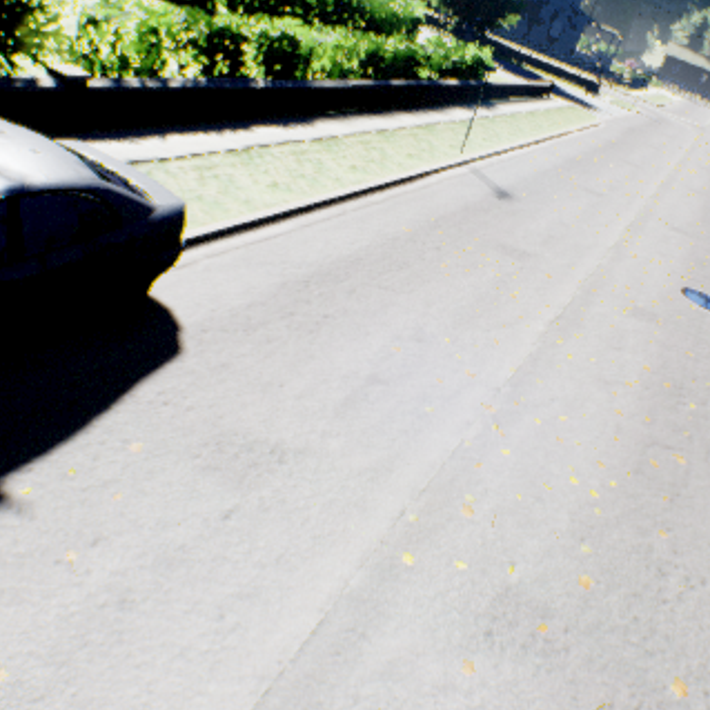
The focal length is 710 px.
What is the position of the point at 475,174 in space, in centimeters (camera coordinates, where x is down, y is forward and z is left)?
(-453, 1712, -301)

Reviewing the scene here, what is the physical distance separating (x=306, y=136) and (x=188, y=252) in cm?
665

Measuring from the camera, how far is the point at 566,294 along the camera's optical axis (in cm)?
1187

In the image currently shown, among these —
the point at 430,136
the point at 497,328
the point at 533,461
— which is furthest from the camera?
the point at 430,136

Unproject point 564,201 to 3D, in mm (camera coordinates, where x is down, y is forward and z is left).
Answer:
(-3998, 17469, -5419)

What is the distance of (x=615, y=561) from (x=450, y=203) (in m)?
9.42

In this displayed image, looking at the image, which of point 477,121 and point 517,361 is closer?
point 517,361

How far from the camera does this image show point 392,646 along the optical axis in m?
5.28

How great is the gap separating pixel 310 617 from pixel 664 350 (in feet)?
26.1

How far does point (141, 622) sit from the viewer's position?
5050 mm

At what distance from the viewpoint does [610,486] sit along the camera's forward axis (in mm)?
7490

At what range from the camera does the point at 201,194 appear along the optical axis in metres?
10.9

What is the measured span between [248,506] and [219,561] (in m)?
0.59

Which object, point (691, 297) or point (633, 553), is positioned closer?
point (633, 553)

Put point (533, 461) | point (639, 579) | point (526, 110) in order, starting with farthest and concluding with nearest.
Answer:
point (526, 110)
point (533, 461)
point (639, 579)

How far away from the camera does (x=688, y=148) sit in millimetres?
36953

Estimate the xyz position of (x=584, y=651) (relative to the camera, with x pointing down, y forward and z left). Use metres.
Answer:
(2.26, 5.61, -1.80)

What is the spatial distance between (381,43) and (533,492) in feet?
52.6

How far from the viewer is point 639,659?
18.6 ft

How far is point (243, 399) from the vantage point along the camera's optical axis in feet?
23.6

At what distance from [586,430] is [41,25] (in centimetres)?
928

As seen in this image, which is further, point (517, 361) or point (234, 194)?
point (234, 194)

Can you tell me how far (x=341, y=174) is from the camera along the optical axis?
536 inches
